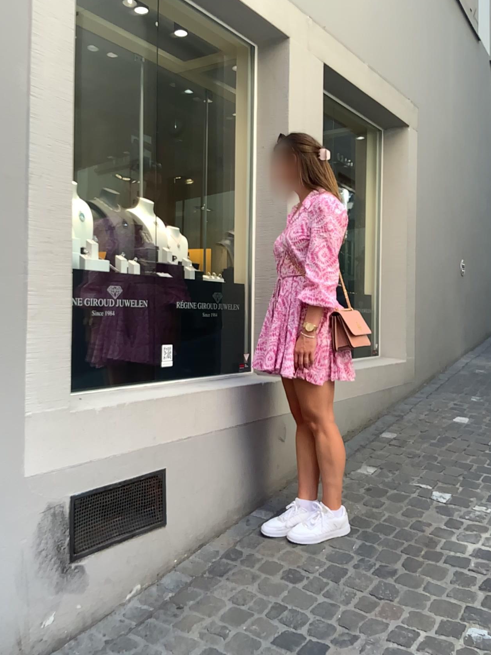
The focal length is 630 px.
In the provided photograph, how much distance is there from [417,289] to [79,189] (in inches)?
106

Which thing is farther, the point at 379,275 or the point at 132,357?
the point at 379,275

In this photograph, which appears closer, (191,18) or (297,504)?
(297,504)

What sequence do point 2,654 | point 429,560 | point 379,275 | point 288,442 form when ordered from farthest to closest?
point 379,275
point 288,442
point 429,560
point 2,654

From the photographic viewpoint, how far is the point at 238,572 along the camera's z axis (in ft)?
8.03

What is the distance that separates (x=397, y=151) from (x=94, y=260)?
9.45ft

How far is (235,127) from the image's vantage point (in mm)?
3374

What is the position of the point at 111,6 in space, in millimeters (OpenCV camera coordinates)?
(-716, -1716, 3351)

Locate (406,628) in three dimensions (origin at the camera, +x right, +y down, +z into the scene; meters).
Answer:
(0.53, 0.99, 2.10)

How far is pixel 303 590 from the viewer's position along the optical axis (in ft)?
7.64

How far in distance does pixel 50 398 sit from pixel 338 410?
218 centimetres

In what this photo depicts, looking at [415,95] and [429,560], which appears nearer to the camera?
[429,560]

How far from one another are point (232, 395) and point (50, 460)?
104 cm

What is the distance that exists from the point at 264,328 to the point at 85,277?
78 cm

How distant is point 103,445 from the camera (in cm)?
219

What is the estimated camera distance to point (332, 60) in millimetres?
3494

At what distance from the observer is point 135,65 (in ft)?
14.1

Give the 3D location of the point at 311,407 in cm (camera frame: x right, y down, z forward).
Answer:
(28, 34, 268)

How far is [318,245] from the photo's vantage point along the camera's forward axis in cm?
253

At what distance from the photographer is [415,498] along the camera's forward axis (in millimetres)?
3014

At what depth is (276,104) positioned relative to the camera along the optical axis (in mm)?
3269

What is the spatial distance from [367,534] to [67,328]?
1.54 m

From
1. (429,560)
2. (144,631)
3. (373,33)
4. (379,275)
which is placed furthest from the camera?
(379,275)
